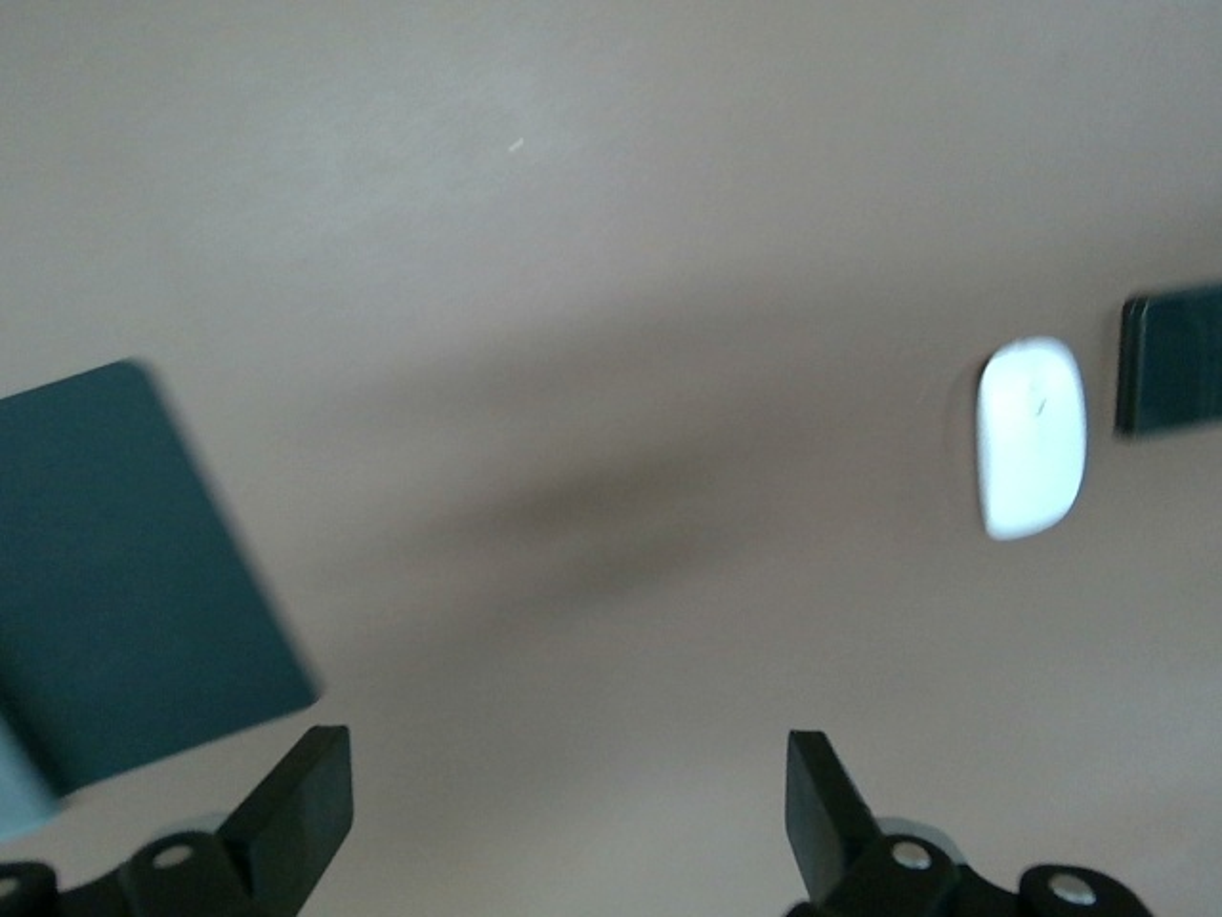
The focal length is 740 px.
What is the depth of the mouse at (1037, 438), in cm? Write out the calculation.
True size ≈ 6.4 cm
Edge pixels: (978, 438), (1085, 438)
Size in the image = 1085 - 978 = 107 px
Depth = focal length · true size / size in the image = 740 · 6.4 / 107 = 44.3 cm
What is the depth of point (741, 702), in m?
0.463
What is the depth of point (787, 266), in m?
0.390
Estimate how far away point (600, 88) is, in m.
0.353
